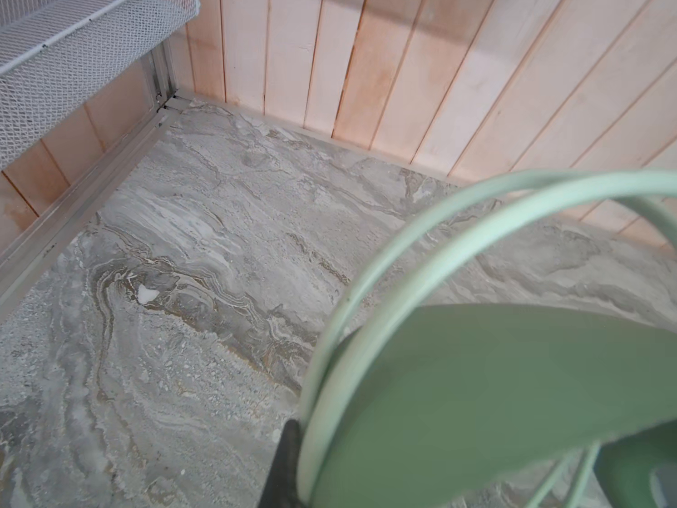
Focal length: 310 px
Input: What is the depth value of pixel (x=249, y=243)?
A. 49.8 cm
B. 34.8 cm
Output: B
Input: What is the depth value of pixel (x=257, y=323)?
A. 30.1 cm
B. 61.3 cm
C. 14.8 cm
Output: A
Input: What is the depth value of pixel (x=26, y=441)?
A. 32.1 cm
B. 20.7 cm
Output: B
